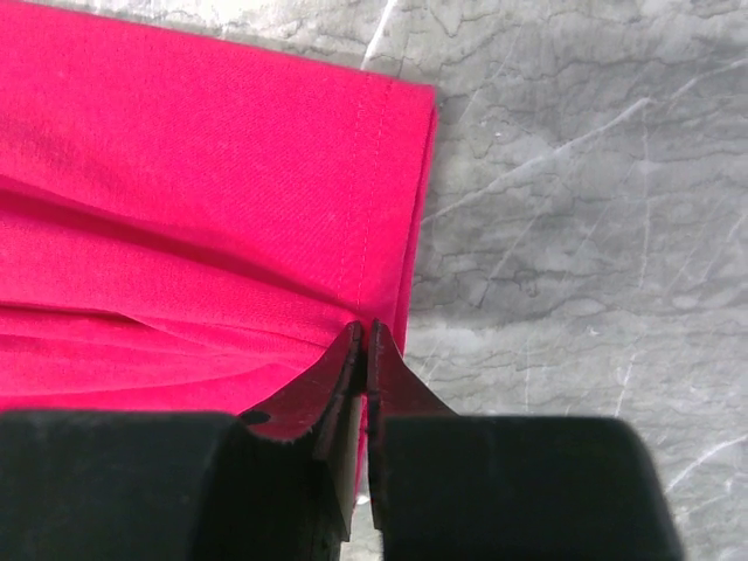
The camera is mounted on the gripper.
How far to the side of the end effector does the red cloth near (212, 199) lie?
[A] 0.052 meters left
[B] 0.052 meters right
[A]
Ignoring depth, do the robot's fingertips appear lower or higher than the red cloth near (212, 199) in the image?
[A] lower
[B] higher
[A]
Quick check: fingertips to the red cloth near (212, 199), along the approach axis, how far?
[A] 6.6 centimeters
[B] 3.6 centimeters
[B]
